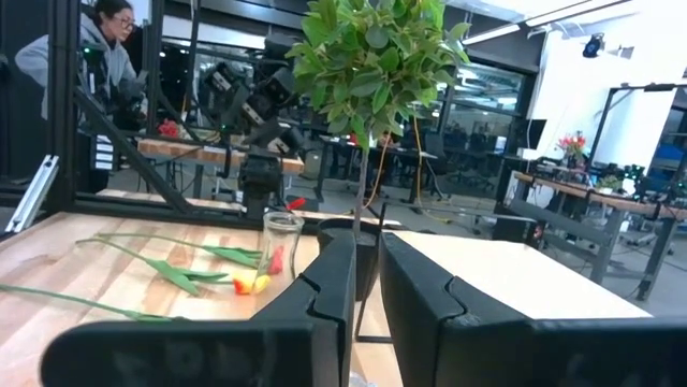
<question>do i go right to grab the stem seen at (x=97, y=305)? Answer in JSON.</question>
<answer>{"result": false}</answer>
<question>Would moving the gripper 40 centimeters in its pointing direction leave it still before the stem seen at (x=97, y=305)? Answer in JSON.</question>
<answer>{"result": false}</answer>
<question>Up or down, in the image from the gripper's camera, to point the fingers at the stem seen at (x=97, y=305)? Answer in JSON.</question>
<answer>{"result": "down"}</answer>
